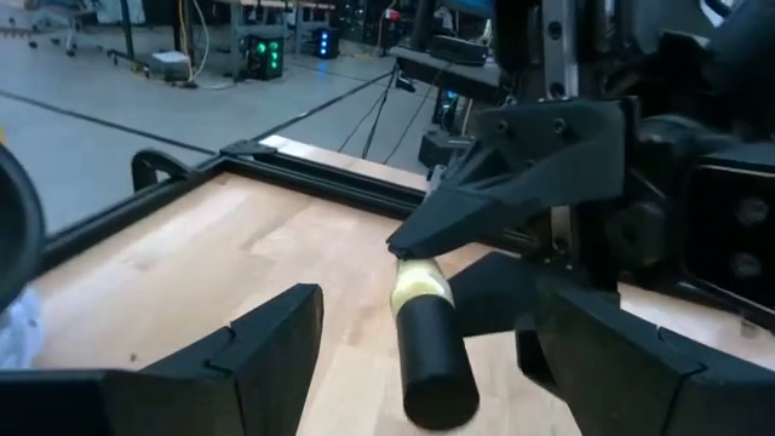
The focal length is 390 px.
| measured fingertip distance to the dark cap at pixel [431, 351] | 3.2 cm |
